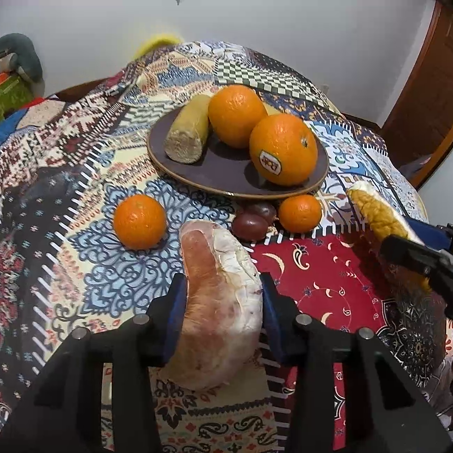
how wide the dark round fruit at (x=249, y=227) is (inches)?
Answer: 1.0 inches
Guess how far the patchwork cloth at (x=61, y=184) is from the lens. [inches]
Answer: 6.1 inches
From the camera, how far is the dark round fruit at (x=249, y=227) (inches)?
Answer: 5.9 inches
Give me the range from the camera to the brown plate at (x=223, y=170). [inches]
Answer: 7.6 inches
